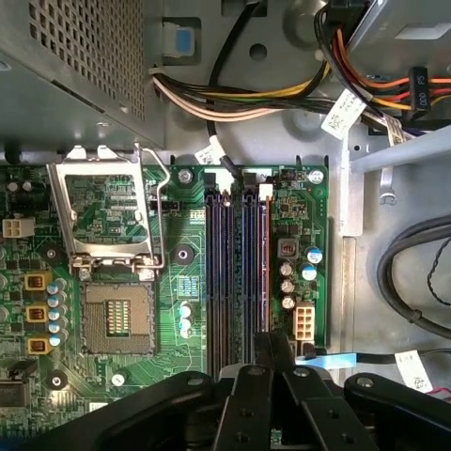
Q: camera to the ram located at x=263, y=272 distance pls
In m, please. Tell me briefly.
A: The depth of the ram located at x=263, y=272 is 0.198 m.
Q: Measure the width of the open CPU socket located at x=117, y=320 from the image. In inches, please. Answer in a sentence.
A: The open CPU socket located at x=117, y=320 is roughly 1.6 in across.
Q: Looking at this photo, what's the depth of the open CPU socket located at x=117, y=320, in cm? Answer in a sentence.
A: Measured from the camera, the open CPU socket located at x=117, y=320 is 21.2 cm away.
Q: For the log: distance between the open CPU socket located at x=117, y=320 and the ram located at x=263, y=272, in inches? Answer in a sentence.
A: A straight line from the open CPU socket located at x=117, y=320 to the ram located at x=263, y=272 would be 3.5 in long.
